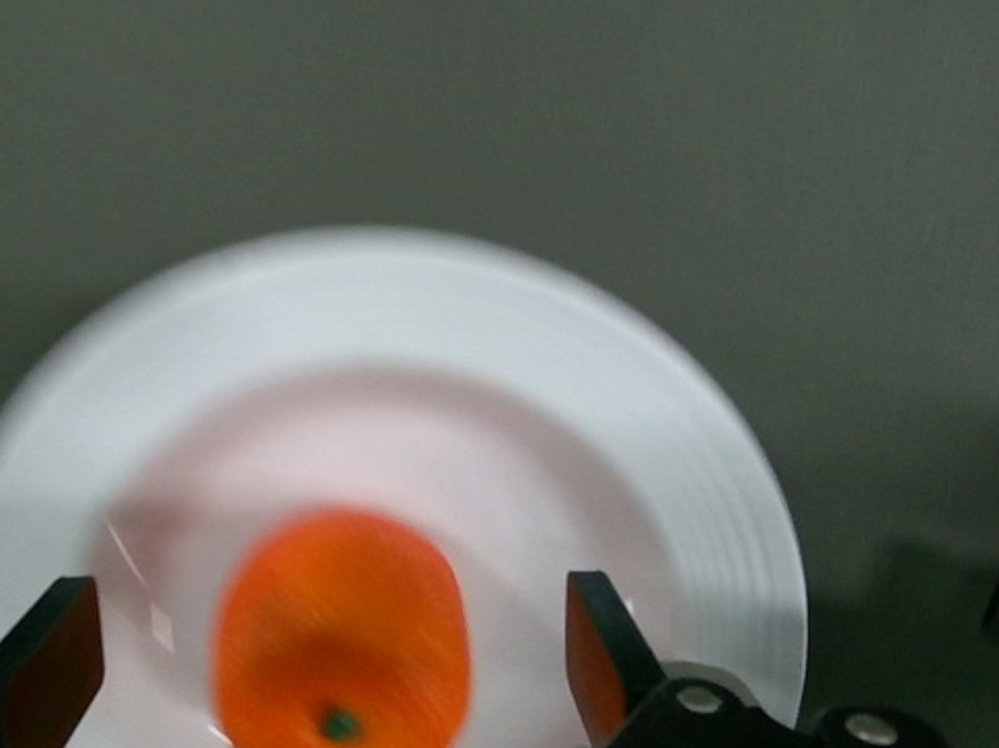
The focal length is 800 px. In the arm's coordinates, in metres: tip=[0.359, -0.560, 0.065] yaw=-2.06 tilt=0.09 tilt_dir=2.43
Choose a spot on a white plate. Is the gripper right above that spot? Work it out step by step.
White plate: at (436, 379)
Spot straight below the gripper: (348, 548)
Gap right in the image ≈ 0.023 m
Gap up in the image ≈ 0.040 m
Image right, in the arm's axes = (cos(yaw), sin(yaw)) = (cos(-2.06), sin(-2.06)) = (-0.470, -0.883)
Image up, in the arm's axes = (-sin(yaw), cos(yaw)) = (0.883, -0.470)
Move = gap right × image right + gap up × image up = 0.023 × (-0.470, -0.883) + 0.040 × (0.883, -0.470) = (0.025, -0.039) m
Goal = tip + move = (0.359, -0.560) + (0.025, -0.039) = (0.384, -0.599) m
Distance to move = √(0.025² + (-0.039)²) = 0.046 m
Lined up (within 0.02 m)? 0.046 ≥ 0.02, so no
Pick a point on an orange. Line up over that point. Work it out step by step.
Orange: at (342, 666)
Spot straight below the gripper: (348, 548)
Gap right in the image ≈ 0.000 m
Gap up in the image ≈ -0.021 m
Image right, in the arm's axes = (cos(yaw), sin(yaw)) = (cos(-2.06), sin(-2.06)) = (-0.470, -0.883)
Image up, in the arm's axes = (-sin(yaw), cos(yaw)) = (0.883, -0.470)
Move = gap right × image right + gap up × image up = 0.000 × (-0.470, -0.883) + (-0.021) × (0.883, -0.470) = (-0.019, 0.010) m
Goal = tip + move = (0.359, -0.560) + (-0.019, 0.010) = (0.340, -0.550) m
Distance to move = √((-0.019)² + 0.010²) = 0.021 m
Lined up before the move (within 0.02 m)? 0.021 ≥ 0.02, so no
